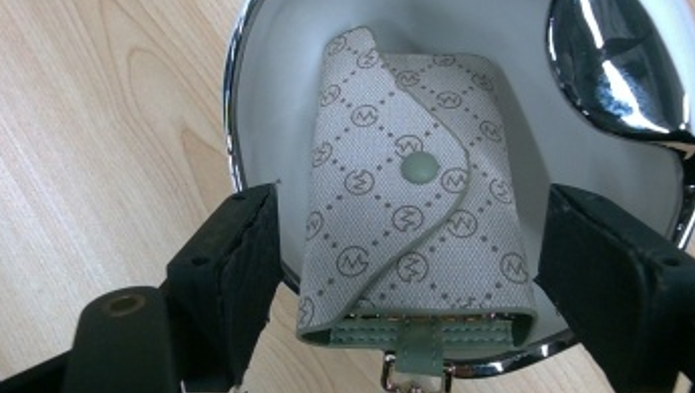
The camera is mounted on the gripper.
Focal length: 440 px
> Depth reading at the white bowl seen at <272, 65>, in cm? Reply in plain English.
13.8cm, roughly.
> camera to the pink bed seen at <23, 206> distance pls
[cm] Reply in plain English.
The camera can't see the pink bed from here.
